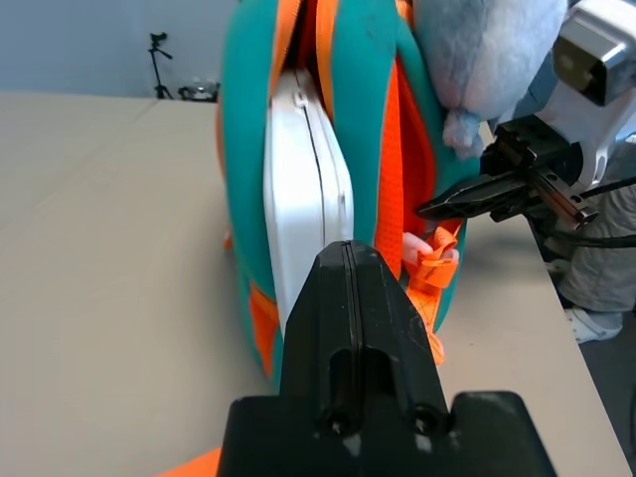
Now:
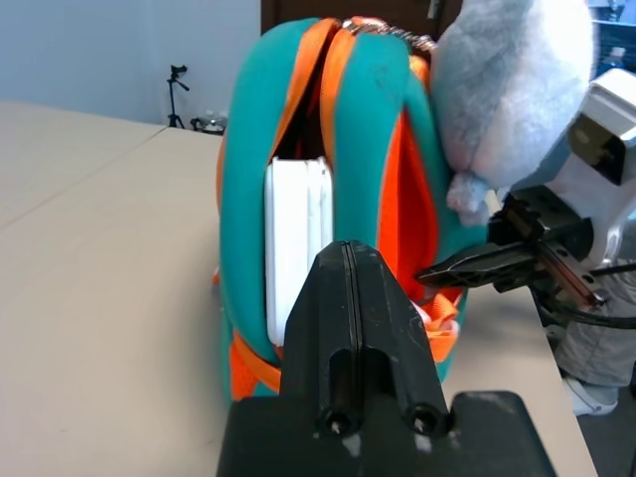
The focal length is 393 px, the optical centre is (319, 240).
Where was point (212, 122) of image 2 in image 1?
[200, 90]
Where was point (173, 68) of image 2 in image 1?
[153, 36]
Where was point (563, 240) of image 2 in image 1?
[553, 166]
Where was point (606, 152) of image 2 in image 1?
[590, 76]
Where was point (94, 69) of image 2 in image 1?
[73, 46]
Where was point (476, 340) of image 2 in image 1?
[478, 270]
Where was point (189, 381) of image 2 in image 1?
[217, 334]
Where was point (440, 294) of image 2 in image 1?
[441, 227]
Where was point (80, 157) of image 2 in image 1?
[79, 138]
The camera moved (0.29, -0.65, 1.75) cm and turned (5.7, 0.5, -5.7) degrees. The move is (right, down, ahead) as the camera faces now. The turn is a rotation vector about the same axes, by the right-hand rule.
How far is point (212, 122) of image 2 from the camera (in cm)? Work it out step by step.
Same point in image 1: (200, 90)
Lens distortion: small
Without the rotation = (200, 90) rotated by (-5.7, -0.5, 5.7) degrees = (213, 122)
Parallax in x = 213 - 212 = 1 px, too small to triangulate
Depth by eye ≈ 232.2 cm
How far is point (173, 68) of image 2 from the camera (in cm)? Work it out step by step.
Same point in image 1: (153, 36)
Lens distortion: small
Without the rotation = (153, 36) rotated by (-5.7, -0.5, 5.7) degrees = (175, 68)
Parallax in x = 175 - 173 = 2 px, too small to triangulate
Depth by eye ≈ 224.1 cm
